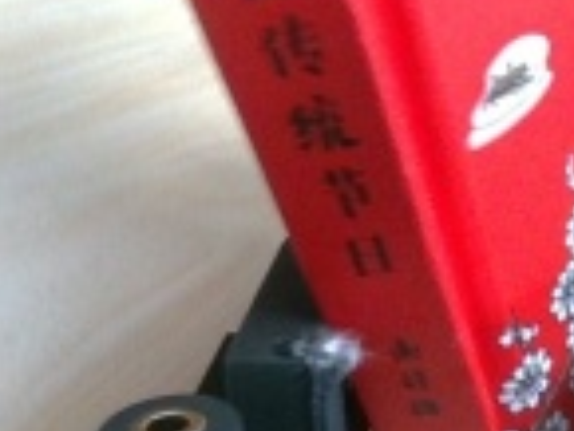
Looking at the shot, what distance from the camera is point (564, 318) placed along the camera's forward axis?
79mm

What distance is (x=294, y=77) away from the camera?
62 mm

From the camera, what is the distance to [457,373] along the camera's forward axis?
72mm

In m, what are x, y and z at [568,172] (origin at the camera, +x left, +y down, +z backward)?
(-0.031, -0.005, -0.090)

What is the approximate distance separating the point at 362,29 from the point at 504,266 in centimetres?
2.5

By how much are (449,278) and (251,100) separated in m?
0.021

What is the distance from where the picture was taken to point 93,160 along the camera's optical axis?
250 millimetres

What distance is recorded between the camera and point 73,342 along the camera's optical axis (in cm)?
20.4

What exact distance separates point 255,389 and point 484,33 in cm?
3.5

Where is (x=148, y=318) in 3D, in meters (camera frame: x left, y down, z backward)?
(0.032, 0.025, -0.217)

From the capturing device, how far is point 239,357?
7.4 centimetres

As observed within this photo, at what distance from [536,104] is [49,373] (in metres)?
0.142

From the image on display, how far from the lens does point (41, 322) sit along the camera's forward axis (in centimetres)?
20.5

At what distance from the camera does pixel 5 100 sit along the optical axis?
0.828 feet

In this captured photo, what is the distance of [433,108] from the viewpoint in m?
0.062

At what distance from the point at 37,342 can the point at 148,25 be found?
143 mm

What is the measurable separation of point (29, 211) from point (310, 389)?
0.168 m

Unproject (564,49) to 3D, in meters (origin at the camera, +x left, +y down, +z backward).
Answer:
(-0.029, -0.017, -0.085)
